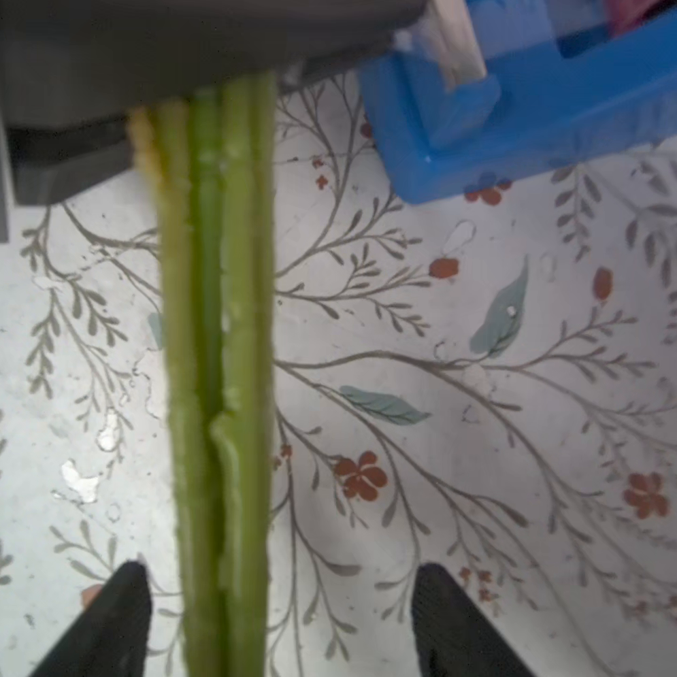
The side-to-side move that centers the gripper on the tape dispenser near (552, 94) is 6 cm to the right.
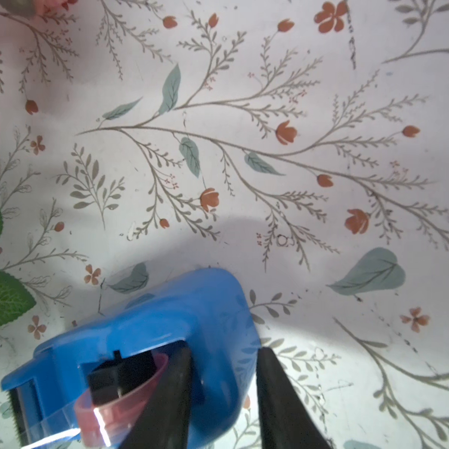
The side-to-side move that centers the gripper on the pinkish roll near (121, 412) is 4 cm to the left.
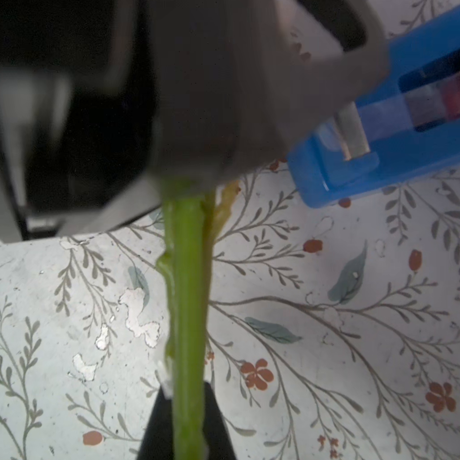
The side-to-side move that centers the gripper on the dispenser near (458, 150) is 10 cm to the right.
